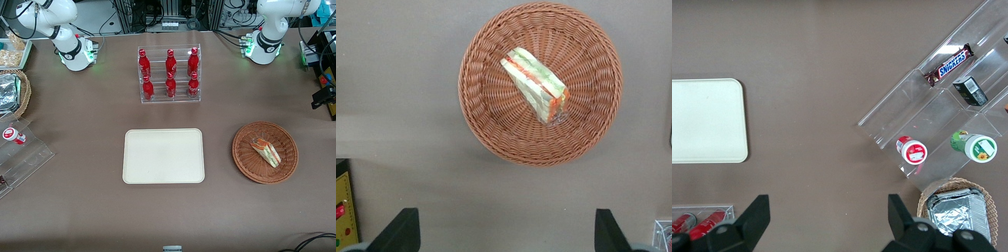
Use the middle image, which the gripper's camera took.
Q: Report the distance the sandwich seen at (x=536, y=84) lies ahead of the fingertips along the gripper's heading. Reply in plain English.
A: Only counting the approach direction, the sandwich seen at (x=536, y=84) is forward of the fingertip plane by 32.6 cm.
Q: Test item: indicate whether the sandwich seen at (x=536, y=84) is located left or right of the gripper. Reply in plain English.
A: With respect to the fingers, the sandwich seen at (x=536, y=84) is located on the right.
